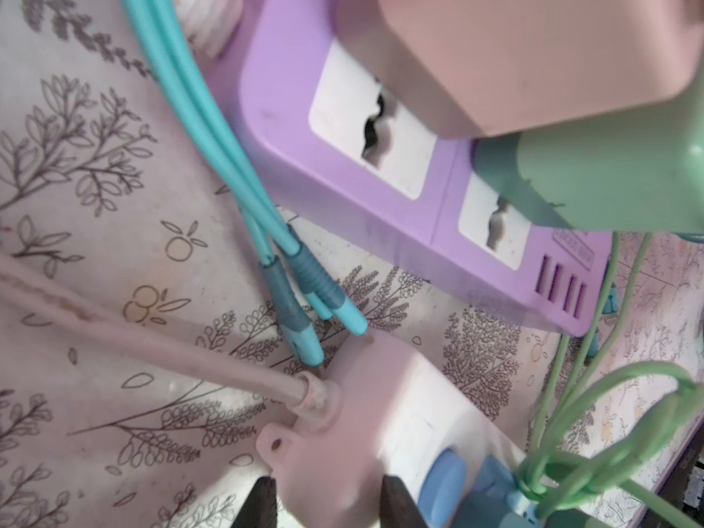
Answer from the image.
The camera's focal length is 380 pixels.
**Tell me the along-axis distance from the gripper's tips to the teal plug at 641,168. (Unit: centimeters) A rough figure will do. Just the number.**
1

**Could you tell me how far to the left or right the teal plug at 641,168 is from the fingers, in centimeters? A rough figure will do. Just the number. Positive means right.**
6

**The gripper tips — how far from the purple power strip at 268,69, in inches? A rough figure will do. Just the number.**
4

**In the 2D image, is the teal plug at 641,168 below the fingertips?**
no

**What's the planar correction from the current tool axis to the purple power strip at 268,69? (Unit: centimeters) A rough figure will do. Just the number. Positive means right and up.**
[-1, 9]

